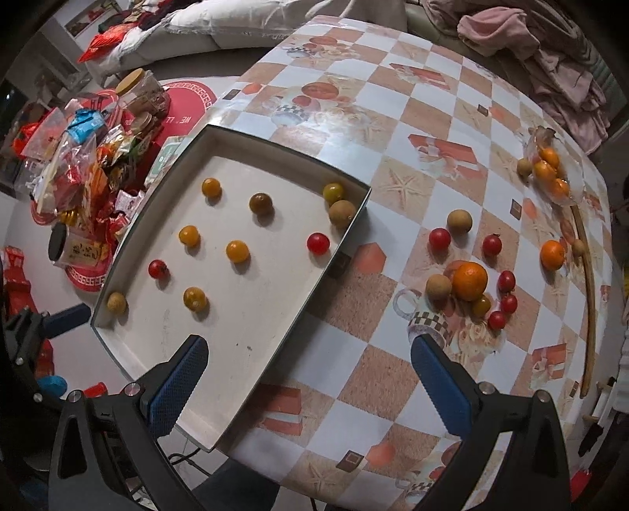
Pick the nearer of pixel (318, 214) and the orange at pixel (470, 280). The orange at pixel (470, 280).
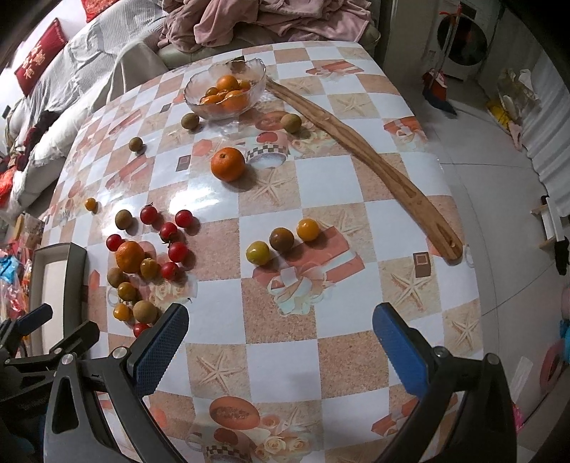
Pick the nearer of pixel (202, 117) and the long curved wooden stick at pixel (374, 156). The long curved wooden stick at pixel (374, 156).
